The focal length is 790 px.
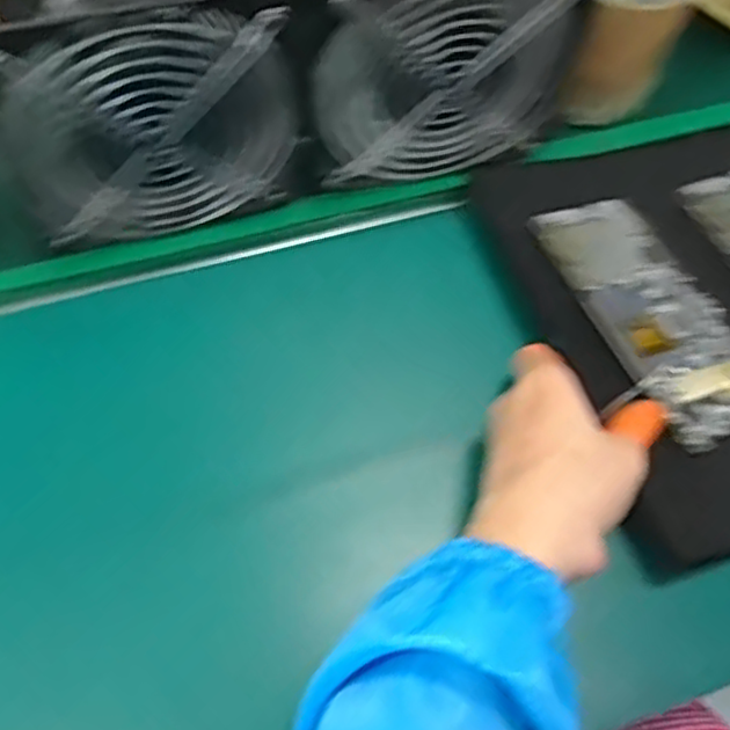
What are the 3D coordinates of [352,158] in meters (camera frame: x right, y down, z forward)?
(-0.007, -0.117, 0.446)

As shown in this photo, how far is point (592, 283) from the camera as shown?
0.441 m

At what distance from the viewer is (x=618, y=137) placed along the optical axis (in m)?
0.507

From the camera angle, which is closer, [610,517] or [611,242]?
[610,517]

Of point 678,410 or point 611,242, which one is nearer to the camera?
point 678,410

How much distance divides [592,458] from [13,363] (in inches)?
12.65

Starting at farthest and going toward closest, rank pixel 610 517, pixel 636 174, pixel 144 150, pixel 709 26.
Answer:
pixel 709 26 → pixel 636 174 → pixel 144 150 → pixel 610 517

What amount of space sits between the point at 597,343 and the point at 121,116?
0.267 meters

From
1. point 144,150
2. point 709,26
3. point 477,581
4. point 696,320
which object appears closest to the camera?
point 477,581

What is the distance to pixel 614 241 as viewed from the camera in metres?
0.462

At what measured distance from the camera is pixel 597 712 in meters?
0.366

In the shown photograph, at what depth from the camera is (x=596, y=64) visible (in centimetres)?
47.4

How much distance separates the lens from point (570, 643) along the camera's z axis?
14.96 inches

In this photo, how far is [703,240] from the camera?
475 mm

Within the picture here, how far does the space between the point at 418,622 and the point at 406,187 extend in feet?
0.902

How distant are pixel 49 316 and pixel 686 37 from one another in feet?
1.550

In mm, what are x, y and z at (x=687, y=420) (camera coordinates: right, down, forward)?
(162, 27, 406)

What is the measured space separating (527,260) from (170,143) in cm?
20.4

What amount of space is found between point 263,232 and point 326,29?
0.141 meters

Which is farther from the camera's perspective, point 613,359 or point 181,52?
point 613,359

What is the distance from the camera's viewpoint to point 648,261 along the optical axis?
0.457 metres

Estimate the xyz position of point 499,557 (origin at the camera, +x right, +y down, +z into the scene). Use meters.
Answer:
(0.052, 0.074, 0.309)

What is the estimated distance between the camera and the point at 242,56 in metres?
0.362
